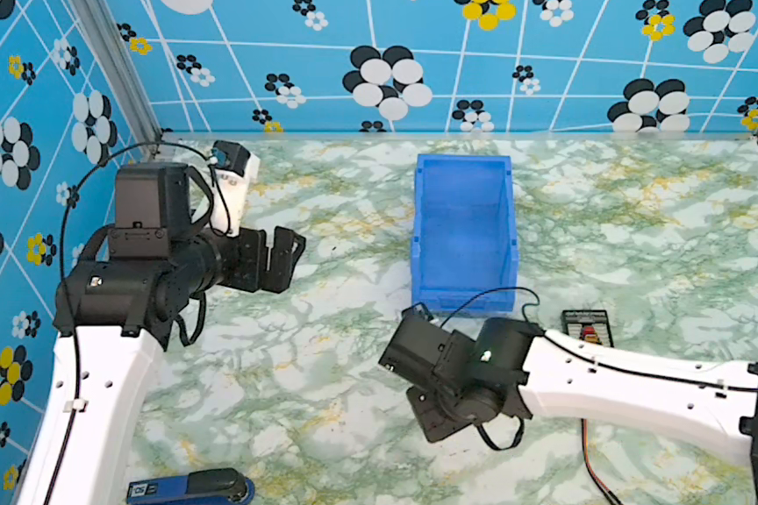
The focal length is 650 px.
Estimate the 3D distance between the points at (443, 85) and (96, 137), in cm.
60.7
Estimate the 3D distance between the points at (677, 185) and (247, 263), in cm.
81.3
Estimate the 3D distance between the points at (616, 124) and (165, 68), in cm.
84.2
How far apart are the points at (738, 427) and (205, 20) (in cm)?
96.3
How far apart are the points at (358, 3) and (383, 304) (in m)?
0.489
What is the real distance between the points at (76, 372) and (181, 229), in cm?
15.3
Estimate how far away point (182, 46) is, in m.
1.111
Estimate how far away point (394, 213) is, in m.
1.110
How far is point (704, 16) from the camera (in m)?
1.068
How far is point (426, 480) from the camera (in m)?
0.838
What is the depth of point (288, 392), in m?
0.915
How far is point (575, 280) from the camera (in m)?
1.028
